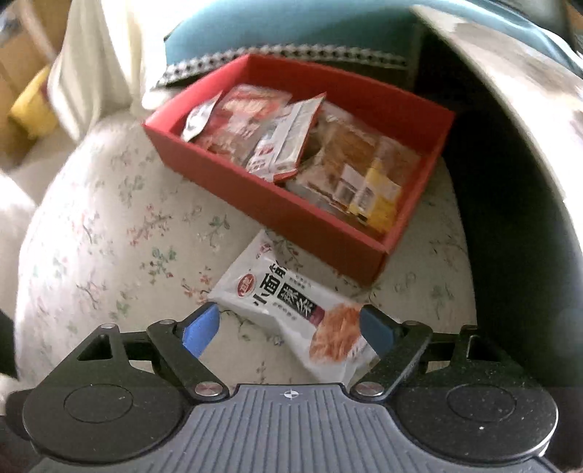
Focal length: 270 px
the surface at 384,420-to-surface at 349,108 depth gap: 22.8 cm
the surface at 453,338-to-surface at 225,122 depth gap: 18.0 cm
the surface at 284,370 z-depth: 19.0 cm
